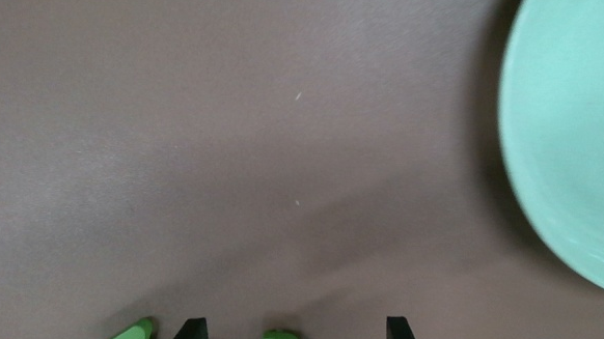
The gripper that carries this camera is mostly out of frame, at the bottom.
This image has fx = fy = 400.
1. How should I move, left or right, to get my gripper in line with the mint green plate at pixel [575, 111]?
Right
2. How far from the camera would you say the mint green plate is? Report lengths in cm.
~18.9 cm
